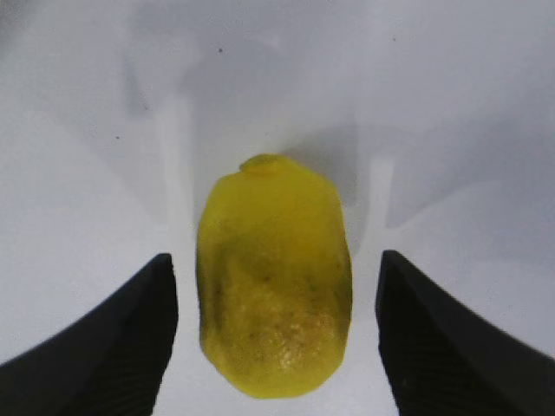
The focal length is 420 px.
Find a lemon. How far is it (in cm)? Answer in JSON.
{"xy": [273, 298], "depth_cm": 9.8}
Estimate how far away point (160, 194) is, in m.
0.134
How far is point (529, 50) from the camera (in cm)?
12.8
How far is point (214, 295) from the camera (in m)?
0.103
